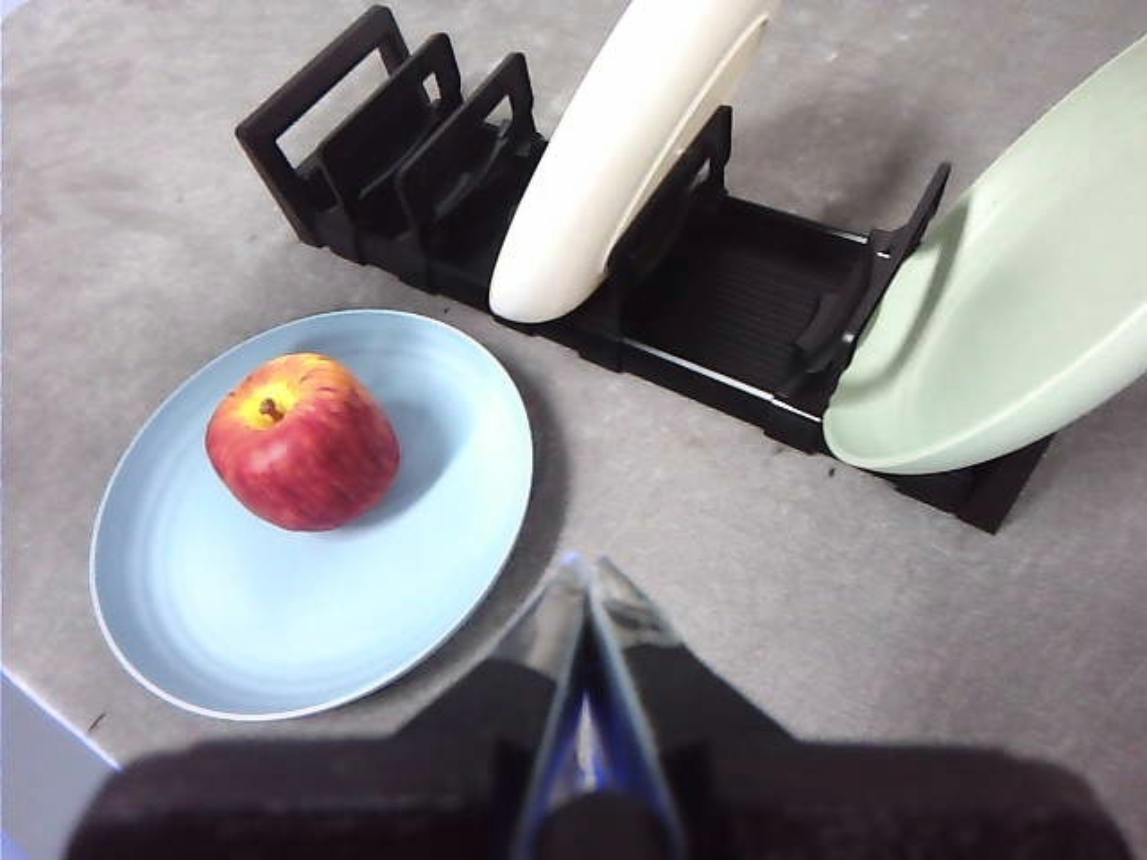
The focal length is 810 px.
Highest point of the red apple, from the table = 70 millimetres
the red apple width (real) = 73 millimetres
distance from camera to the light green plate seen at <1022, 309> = 306 millimetres
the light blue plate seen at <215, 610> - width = 198 millimetres
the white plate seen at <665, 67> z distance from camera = 245 millimetres
